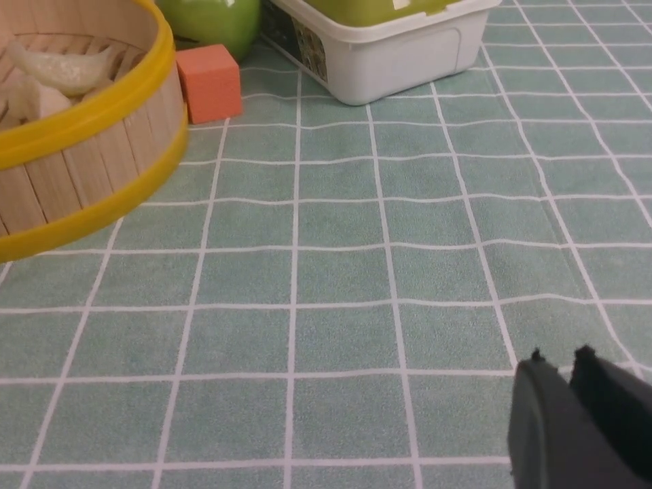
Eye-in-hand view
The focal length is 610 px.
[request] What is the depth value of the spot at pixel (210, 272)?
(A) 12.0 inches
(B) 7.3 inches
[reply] (A)
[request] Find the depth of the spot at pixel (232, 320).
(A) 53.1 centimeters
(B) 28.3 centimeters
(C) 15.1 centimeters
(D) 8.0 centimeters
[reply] (B)
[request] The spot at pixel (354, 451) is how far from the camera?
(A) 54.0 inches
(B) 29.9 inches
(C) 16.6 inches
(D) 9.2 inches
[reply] (D)
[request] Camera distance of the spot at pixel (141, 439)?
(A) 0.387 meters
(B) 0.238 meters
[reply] (B)
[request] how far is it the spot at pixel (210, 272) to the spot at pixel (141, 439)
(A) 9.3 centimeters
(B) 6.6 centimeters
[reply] (A)
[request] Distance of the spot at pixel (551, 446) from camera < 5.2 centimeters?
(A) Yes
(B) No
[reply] (B)
